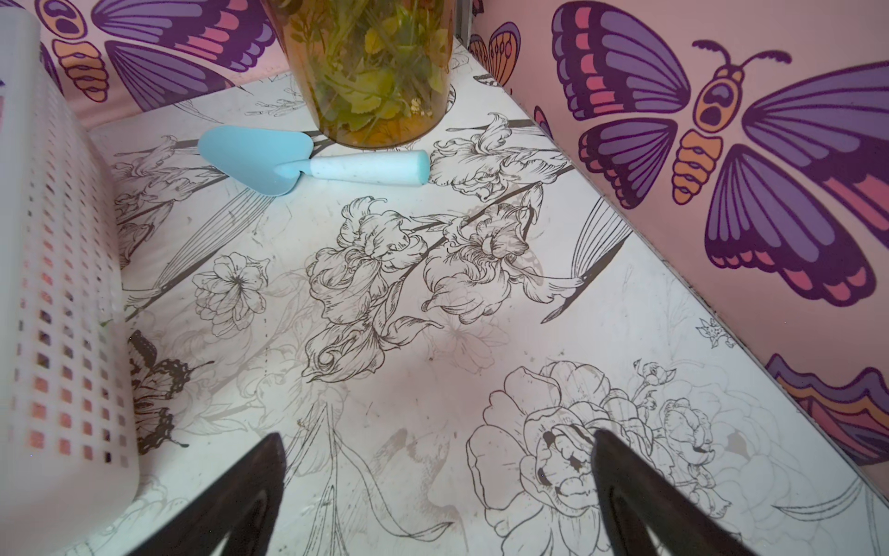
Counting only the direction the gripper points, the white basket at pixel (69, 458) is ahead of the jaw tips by 1.8 cm.
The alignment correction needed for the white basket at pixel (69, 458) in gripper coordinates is 14.9 cm left and 3.1 cm down.
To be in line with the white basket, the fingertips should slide 14.9 cm left.
